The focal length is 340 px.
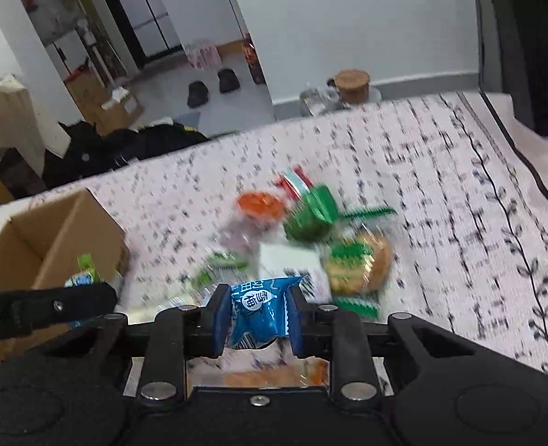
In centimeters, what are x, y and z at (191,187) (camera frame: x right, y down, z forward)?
(-10.3, -4.4, 41.8)

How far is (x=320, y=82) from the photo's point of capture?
130.8 centimetres

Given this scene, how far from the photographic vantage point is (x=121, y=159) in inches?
43.28

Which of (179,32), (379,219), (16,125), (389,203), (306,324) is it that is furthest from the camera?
(179,32)

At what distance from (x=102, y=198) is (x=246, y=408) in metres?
0.504

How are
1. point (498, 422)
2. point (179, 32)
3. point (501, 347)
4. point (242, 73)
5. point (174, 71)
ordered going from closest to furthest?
point (498, 422), point (501, 347), point (242, 73), point (179, 32), point (174, 71)

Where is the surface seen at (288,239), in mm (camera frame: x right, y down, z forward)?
(13, 14, 298)

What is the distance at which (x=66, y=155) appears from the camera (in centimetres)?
128.9

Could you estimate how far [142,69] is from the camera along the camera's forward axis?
2917 mm

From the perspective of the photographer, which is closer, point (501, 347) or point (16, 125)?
point (501, 347)

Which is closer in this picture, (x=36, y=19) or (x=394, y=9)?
(x=394, y=9)

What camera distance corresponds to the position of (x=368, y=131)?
374mm

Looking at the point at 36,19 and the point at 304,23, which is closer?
the point at 304,23

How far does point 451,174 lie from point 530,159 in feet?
0.283

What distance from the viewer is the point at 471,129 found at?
1.002 feet

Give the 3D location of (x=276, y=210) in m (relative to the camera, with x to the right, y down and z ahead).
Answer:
(0.003, -0.012, 0.322)

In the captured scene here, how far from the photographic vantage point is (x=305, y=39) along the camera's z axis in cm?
118.1

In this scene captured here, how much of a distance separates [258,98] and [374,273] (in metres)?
1.553

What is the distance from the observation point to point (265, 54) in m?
1.237

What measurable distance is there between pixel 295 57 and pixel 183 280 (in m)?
1.174

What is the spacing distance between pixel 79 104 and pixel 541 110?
2.101 meters

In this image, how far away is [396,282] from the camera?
22.5cm

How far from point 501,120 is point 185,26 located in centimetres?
251.2
